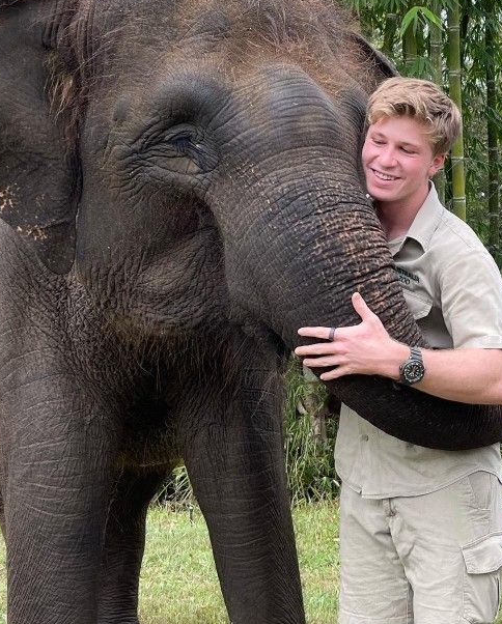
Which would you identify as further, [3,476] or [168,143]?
[3,476]

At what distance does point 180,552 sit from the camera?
235 inches

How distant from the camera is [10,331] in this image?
2913 millimetres

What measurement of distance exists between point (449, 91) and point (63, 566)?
439cm

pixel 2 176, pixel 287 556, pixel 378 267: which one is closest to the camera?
pixel 378 267

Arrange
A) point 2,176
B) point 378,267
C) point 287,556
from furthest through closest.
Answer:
point 287,556 → point 2,176 → point 378,267

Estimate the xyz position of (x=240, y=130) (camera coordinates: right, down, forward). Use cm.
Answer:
(-2, -39, 235)

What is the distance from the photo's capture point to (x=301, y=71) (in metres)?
2.40

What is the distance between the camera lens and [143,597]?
5.16m

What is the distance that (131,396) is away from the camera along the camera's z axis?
2.94 meters

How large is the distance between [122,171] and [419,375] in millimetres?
852

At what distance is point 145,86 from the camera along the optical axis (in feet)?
8.23

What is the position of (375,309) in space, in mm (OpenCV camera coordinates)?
(251, -5, 2193)

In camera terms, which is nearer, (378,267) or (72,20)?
(378,267)

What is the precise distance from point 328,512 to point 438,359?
4.50 m

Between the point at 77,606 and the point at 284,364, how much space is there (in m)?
0.86

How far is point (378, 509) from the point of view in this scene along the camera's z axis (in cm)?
265

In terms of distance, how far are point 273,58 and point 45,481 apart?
1247mm

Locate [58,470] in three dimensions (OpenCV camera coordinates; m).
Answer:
(-0.50, 0.42, 2.87)

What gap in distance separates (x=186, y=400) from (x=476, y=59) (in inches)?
203

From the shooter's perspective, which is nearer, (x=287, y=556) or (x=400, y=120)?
(x=400, y=120)

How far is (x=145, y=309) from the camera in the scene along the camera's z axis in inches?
103

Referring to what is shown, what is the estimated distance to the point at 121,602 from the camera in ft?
14.2
